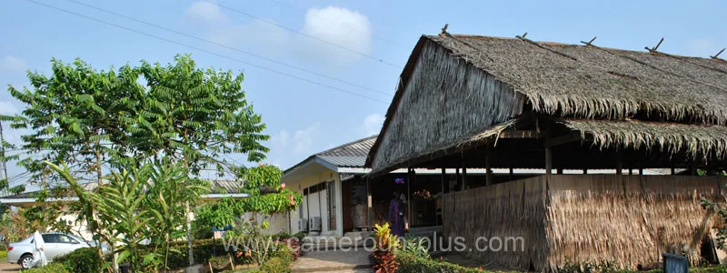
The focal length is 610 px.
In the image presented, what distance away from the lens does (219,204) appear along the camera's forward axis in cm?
1393

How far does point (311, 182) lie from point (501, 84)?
47.9 feet

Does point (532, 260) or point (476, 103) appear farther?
point (476, 103)

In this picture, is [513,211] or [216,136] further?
[216,136]

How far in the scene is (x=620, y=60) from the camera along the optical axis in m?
15.0

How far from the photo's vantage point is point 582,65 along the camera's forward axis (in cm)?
1330

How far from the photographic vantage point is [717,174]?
11969 millimetres

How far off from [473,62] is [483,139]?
278cm

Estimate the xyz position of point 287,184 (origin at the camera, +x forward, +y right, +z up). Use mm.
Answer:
(28797, -3588, -2256)

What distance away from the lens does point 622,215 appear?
10.4 meters

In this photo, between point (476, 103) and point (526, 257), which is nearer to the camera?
point (526, 257)

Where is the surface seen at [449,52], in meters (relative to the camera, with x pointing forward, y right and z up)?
(13.78, 1.94, 1.90)

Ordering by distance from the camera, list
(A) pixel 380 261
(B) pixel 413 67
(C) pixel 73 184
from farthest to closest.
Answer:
(B) pixel 413 67 → (A) pixel 380 261 → (C) pixel 73 184

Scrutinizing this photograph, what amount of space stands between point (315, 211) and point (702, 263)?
15.3m

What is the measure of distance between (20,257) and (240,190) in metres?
10.0

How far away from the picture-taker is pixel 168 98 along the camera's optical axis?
16.8m

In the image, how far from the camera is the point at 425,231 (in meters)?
16.4

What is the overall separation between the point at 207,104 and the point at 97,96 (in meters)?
3.34

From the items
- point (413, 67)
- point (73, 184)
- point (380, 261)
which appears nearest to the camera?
point (73, 184)

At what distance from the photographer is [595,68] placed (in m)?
13.2

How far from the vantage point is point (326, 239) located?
1841 centimetres

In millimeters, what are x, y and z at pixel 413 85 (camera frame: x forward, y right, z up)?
(16141, 1313, 1337)

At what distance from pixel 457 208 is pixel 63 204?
322 inches
